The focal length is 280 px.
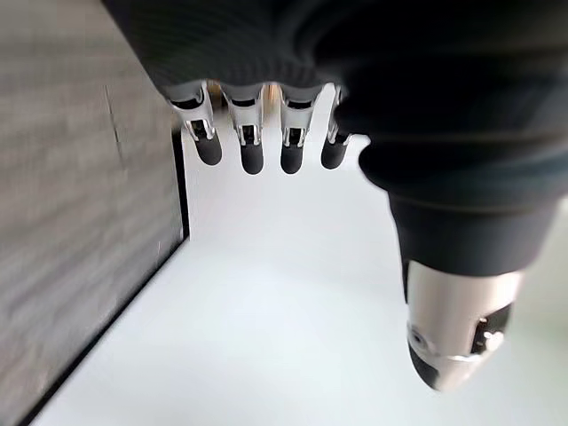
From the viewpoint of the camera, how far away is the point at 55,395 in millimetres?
817

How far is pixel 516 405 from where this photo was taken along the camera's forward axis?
95.1cm

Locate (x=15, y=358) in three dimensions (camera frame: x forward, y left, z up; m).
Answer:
(0.743, 0.748, -0.352)

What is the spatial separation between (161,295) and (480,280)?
1.268m

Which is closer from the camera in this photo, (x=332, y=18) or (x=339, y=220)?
(x=332, y=18)

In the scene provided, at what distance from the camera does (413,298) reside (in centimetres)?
9.6

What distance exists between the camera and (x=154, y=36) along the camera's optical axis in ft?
0.212

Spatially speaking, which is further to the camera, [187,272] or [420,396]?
[187,272]

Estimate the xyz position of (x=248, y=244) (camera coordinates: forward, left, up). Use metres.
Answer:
(1.479, 0.226, -0.083)

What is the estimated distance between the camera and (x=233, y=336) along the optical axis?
104.7 cm

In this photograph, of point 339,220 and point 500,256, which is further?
point 339,220

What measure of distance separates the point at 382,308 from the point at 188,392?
839 mm

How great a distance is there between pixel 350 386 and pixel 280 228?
74.4 cm

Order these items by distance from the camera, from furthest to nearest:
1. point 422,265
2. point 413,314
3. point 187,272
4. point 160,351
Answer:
point 187,272 > point 160,351 > point 413,314 > point 422,265

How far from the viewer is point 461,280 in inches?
2.92

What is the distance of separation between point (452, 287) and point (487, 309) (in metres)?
0.013

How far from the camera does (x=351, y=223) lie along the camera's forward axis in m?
1.294

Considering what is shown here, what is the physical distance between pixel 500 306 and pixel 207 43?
0.105 meters

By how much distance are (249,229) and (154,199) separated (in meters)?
0.460

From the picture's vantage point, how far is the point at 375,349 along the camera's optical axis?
107.3cm

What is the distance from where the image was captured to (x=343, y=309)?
121.3cm

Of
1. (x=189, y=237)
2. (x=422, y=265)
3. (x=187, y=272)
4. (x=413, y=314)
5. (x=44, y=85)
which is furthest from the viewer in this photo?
(x=189, y=237)

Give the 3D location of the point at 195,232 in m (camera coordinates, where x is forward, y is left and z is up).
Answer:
(1.511, 0.516, -0.016)
